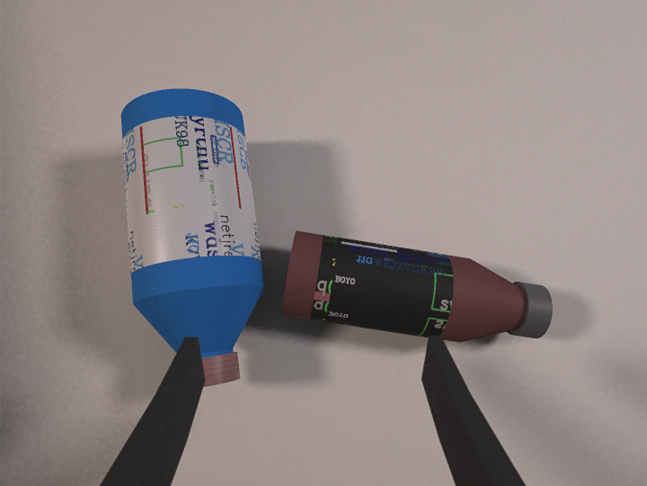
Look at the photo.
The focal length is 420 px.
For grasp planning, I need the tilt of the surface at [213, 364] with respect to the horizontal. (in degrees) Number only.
21
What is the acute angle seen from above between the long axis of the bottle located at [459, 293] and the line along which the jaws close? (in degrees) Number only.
9
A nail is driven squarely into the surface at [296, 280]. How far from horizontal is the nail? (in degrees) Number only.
74
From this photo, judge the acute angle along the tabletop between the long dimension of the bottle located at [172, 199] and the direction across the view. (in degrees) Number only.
81
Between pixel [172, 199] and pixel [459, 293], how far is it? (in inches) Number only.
5.8
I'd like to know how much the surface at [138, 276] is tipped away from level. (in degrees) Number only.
46
